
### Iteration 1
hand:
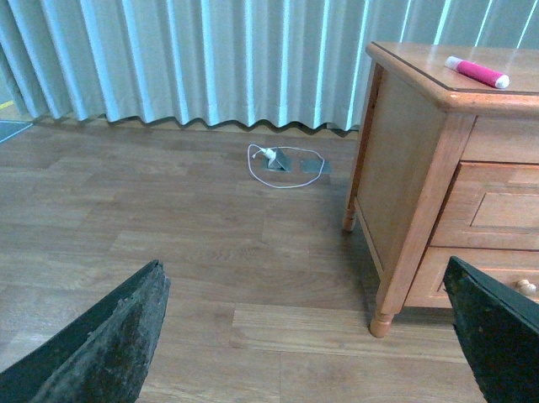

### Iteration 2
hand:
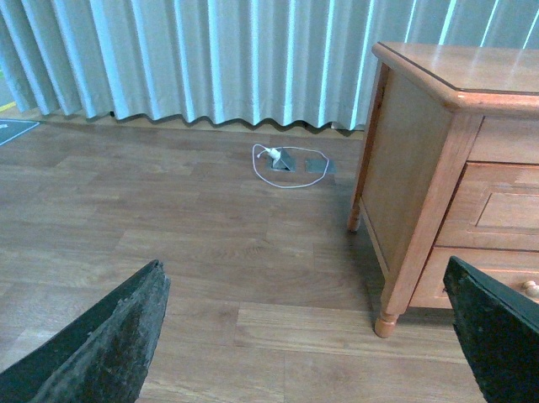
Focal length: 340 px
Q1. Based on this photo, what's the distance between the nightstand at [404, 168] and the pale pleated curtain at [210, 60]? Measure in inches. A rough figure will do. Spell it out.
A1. Forty-four inches.

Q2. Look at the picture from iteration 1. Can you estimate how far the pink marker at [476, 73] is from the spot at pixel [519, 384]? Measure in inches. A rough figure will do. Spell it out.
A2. Nineteen inches.

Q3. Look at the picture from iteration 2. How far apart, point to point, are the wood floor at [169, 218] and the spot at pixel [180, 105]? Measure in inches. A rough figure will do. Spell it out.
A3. Twenty-nine inches.

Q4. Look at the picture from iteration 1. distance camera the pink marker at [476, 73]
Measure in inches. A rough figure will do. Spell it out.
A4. Seventeen inches.

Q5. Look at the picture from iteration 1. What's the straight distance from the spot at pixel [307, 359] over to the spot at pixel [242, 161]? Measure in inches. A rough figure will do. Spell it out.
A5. Thirty-four inches.

